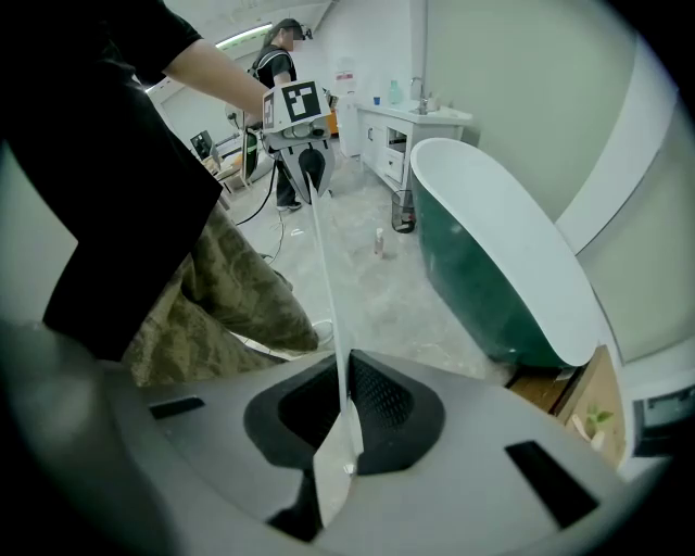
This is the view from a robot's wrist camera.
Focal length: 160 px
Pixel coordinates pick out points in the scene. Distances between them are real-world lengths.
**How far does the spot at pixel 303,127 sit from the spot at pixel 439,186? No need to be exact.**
approx. 948 millimetres

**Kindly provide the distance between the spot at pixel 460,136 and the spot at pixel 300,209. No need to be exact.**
approx. 1612 millimetres

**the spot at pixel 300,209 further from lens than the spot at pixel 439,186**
yes

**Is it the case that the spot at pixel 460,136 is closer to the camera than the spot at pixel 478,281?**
no

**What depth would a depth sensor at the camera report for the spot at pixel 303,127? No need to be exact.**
approx. 207 millimetres

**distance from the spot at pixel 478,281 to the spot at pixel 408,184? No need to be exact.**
approx. 955 millimetres

